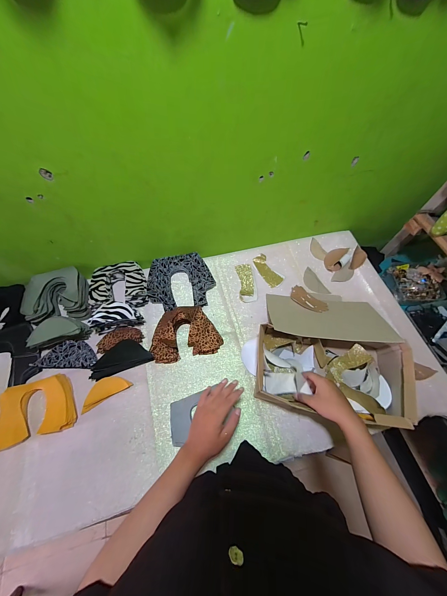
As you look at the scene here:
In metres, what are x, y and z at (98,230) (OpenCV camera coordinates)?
(-0.329, -0.178, 0.594)

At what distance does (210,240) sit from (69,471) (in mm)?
677

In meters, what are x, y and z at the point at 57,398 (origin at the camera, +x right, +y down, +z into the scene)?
(-0.398, 0.241, 0.538)

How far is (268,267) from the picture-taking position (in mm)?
755

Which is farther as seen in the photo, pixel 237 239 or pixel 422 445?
pixel 422 445

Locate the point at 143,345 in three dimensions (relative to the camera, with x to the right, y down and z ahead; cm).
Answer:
(-22.4, 13.2, 63.2)

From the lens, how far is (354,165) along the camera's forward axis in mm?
607

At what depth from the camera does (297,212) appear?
2.290 ft

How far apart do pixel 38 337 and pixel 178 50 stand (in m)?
0.649

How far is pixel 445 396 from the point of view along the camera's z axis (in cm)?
58.2

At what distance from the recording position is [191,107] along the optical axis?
412 millimetres

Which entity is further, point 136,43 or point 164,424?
point 164,424

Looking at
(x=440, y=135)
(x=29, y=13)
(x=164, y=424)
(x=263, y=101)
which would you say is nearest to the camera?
(x=29, y=13)

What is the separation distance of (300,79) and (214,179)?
23.9 cm

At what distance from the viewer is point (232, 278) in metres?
0.739

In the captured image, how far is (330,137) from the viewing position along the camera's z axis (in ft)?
1.709

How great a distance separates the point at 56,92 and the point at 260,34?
0.331 metres

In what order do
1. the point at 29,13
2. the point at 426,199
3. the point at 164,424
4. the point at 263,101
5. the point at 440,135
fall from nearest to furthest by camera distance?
the point at 29,13, the point at 263,101, the point at 164,424, the point at 440,135, the point at 426,199

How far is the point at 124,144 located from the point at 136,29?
16.8cm

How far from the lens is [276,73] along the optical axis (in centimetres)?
39.3

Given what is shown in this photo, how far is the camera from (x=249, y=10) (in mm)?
322

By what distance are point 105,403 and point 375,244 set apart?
115.0cm

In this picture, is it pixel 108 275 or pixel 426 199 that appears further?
pixel 426 199
